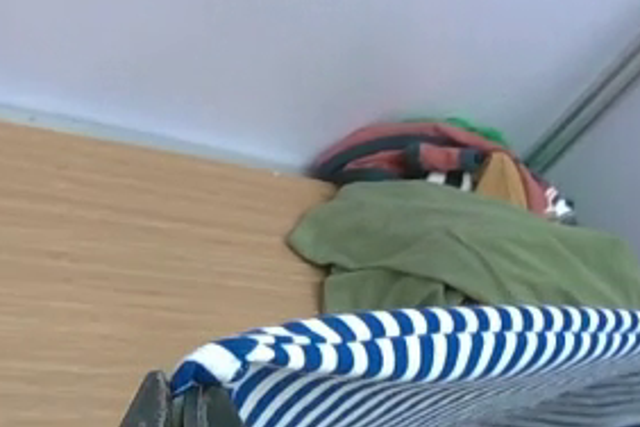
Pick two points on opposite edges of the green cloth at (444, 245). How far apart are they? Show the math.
True span ≈ 32.1 cm
Edges: (293, 248), (625, 243)
Span in the image = √((625 − 293)² + (248 − 243)²) = 332 px
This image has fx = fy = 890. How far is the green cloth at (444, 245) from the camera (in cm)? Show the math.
Depth = focal length × true span / span in the image = 890 × 32.1 / 332 = 86.1 cm
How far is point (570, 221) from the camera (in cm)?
97.1
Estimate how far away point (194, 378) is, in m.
0.147
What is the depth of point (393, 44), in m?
0.939
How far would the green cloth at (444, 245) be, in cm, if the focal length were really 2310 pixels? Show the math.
Depth = focal length × true span / span in the image = 2310 × 32.1 / 332 = 223.3 cm
